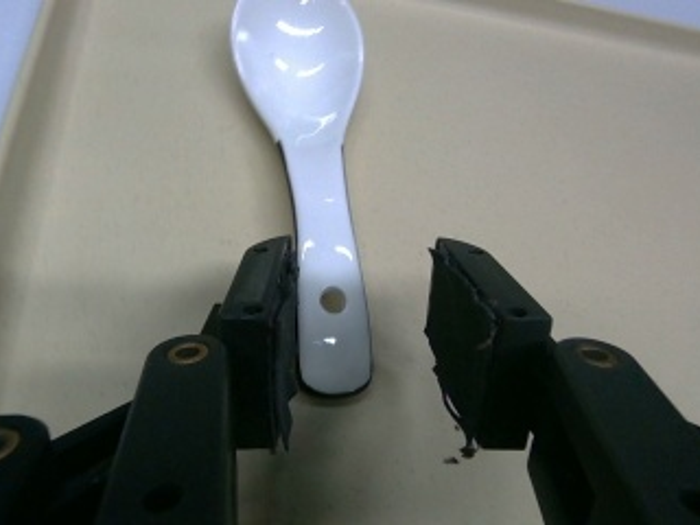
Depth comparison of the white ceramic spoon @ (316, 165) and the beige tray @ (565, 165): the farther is the beige tray.
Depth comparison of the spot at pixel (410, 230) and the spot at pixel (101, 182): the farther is the spot at pixel (410, 230).
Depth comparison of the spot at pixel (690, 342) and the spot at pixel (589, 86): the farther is the spot at pixel (589, 86).
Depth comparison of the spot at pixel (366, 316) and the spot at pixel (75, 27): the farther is the spot at pixel (75, 27).
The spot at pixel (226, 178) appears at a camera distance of 134 millimetres.
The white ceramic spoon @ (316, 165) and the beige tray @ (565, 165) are 106 millimetres apart.
